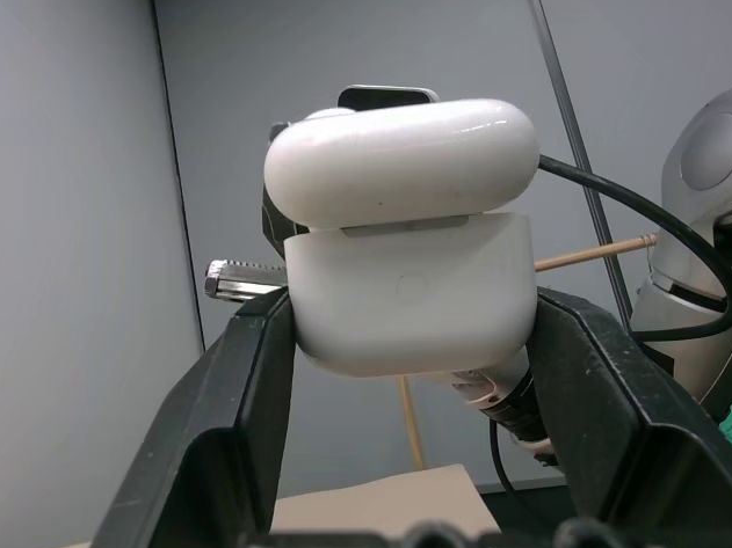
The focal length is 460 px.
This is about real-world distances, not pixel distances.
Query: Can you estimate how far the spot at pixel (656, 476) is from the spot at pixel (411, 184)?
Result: 5.7cm
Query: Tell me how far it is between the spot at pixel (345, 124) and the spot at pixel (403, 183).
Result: 1.5cm
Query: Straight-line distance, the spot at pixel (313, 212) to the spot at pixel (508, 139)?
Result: 3.6cm
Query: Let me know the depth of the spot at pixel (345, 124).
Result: 8.1cm
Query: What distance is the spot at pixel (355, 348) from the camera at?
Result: 9.0cm
